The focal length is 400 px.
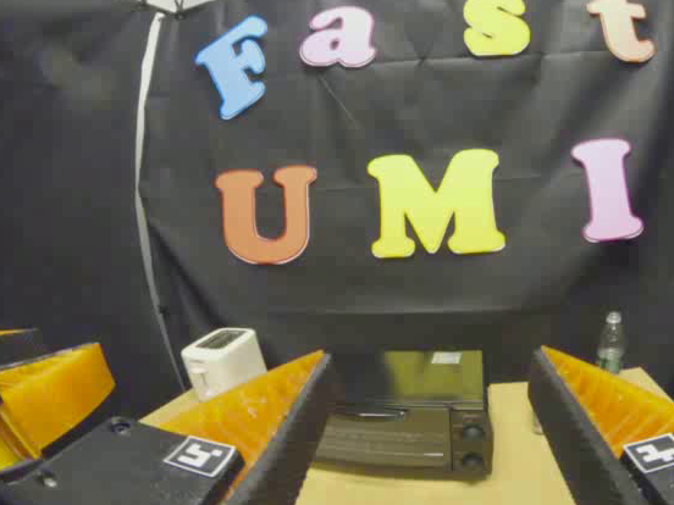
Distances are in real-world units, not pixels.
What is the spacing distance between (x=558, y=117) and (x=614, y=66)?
0.882 feet

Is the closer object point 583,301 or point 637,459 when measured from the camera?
point 637,459

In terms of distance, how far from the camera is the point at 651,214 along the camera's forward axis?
2.555 ft

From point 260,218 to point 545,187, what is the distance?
2.615ft

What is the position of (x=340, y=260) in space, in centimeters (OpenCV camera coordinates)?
(0.8, 2.5, 108.3)

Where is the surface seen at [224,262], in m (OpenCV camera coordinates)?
(-0.346, 0.042, 1.153)

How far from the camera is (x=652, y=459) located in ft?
0.18

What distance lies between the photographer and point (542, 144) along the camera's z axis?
2.900ft

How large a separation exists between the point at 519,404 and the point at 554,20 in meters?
1.19

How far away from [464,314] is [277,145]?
2.427ft

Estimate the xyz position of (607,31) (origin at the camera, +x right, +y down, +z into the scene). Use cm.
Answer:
(74.7, -71.9, 73.9)

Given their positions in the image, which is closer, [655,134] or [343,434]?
[343,434]

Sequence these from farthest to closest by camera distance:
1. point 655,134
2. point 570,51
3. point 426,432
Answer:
point 570,51, point 655,134, point 426,432

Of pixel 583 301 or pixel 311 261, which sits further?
pixel 311 261

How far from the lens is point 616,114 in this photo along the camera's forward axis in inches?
30.78

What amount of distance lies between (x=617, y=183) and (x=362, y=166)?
27.68 inches

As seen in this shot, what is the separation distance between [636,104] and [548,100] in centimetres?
26.3

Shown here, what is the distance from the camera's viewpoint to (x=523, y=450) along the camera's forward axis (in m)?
0.58

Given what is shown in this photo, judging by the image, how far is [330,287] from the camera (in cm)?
109.2

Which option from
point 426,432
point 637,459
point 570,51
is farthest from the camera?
point 570,51

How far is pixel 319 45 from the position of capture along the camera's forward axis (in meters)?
1.01

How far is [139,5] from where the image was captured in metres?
0.87

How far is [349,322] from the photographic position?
1078 mm
